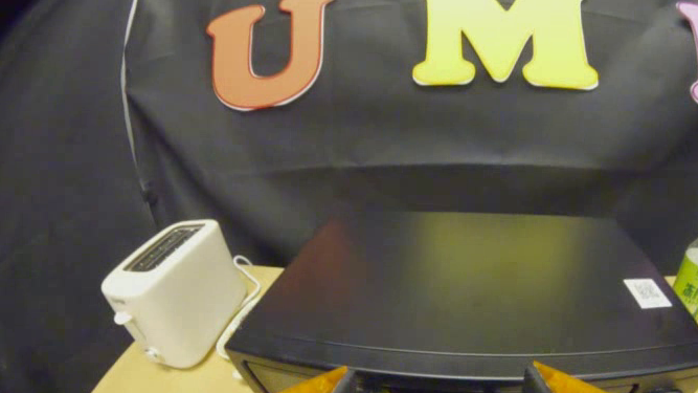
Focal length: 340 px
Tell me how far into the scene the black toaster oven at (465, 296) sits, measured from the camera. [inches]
8.1

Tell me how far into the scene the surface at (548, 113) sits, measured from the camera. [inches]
21.0

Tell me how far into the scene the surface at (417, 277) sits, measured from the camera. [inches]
9.2

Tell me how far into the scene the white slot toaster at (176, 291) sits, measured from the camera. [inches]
15.6

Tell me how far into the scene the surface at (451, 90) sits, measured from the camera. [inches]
23.0

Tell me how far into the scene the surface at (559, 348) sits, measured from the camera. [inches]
5.6

